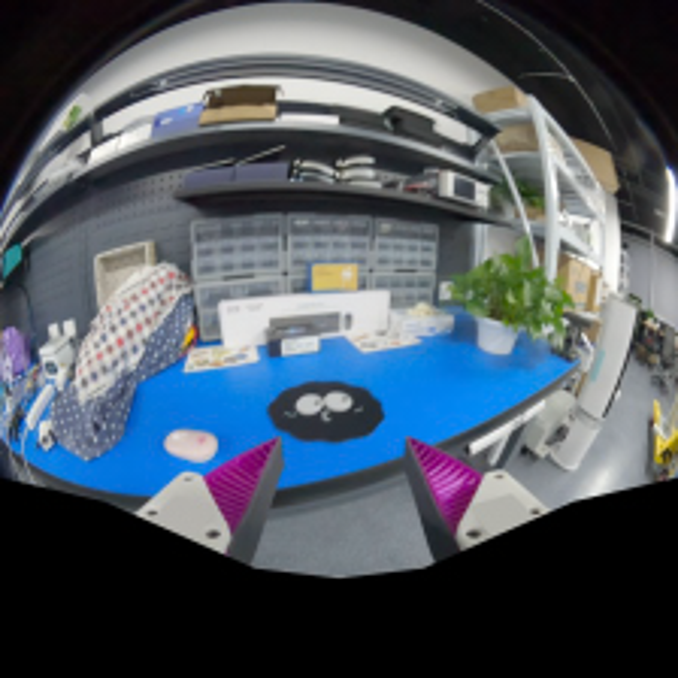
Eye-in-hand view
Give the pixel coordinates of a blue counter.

(304,425)

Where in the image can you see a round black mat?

(322,404)

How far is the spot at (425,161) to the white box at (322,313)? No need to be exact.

Approx. 75 cm.

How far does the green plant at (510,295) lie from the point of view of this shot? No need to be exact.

Approx. 62 cm.

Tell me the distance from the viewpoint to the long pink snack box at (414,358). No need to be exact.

This image doesn't seem to have a long pink snack box in it.

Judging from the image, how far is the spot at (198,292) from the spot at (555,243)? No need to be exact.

Approx. 128 cm.

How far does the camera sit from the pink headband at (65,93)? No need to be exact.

No pink headband in view, so I can't say.

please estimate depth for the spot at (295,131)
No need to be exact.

Approx. 62 cm.

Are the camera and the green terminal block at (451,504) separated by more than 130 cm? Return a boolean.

I don't see any green terminal block in this image.

